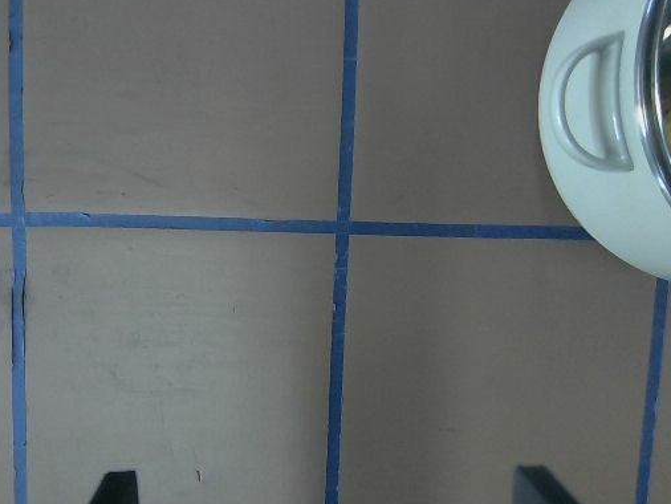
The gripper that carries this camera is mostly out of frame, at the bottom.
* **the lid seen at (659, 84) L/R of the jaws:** right
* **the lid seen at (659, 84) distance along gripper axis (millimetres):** 162
